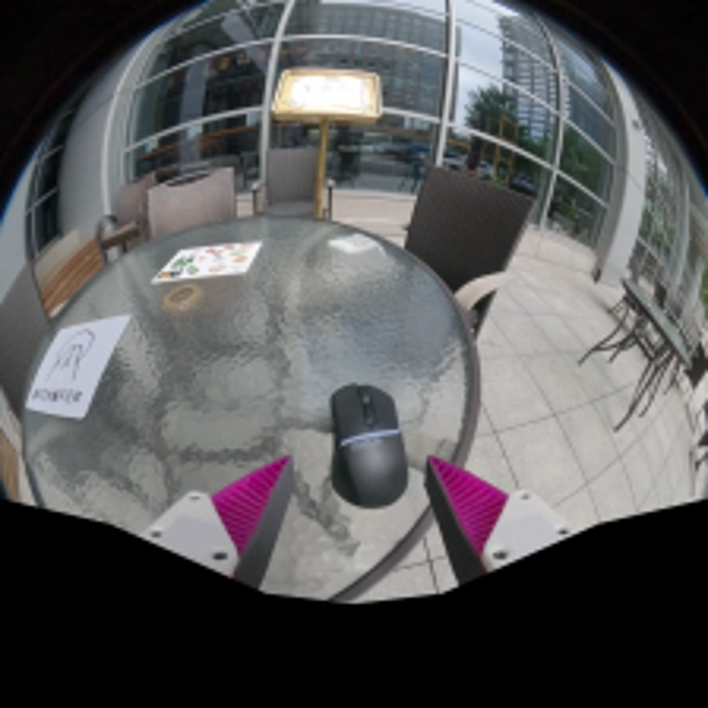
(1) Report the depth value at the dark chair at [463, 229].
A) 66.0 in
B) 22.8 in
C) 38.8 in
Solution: C
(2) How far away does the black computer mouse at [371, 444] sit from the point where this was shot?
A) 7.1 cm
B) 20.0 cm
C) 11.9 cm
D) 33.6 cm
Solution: B
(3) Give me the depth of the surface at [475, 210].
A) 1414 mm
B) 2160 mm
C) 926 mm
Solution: C
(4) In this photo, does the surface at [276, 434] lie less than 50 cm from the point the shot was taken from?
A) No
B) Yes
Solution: B
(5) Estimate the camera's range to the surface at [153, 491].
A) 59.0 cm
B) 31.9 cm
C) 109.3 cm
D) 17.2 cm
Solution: D
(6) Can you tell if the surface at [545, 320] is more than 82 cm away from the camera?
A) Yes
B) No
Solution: A
